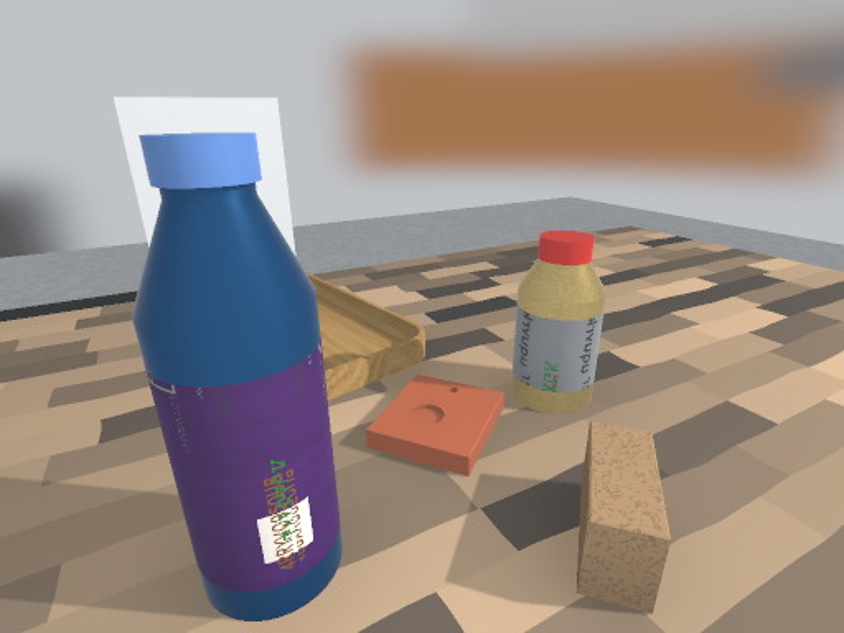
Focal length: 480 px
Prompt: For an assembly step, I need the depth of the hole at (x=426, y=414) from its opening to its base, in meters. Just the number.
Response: 0.003

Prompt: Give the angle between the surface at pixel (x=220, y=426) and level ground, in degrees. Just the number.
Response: 90

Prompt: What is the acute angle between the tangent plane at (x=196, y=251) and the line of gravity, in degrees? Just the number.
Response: 24

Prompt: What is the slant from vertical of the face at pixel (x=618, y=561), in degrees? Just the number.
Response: 0

